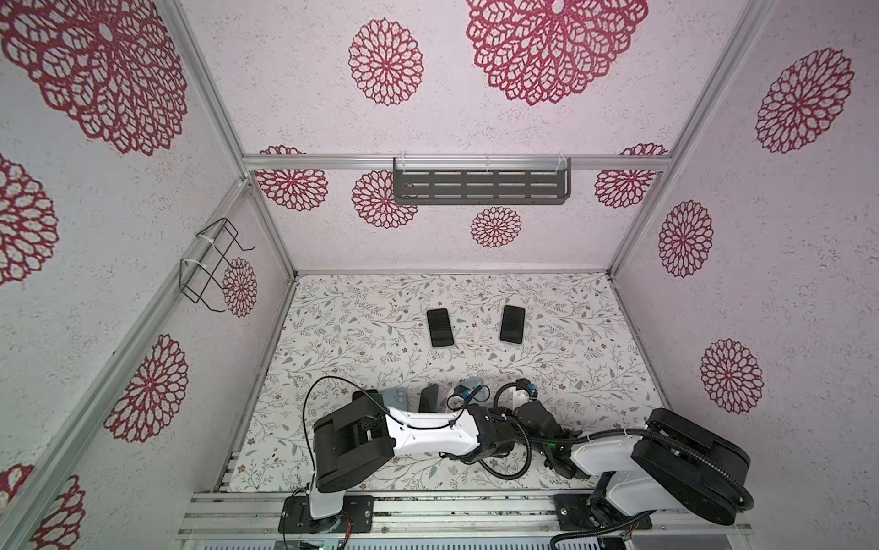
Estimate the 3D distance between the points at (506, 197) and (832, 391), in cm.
75.8
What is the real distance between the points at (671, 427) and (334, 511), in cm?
58.1
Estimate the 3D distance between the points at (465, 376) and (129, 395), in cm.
73.8
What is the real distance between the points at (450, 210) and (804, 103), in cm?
79.3
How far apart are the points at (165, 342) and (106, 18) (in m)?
0.574
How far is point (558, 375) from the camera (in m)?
0.984
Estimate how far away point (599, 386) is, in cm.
95.8
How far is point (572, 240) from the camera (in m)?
1.187
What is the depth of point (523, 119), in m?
0.877
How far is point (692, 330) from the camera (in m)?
0.920
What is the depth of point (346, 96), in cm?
82.7
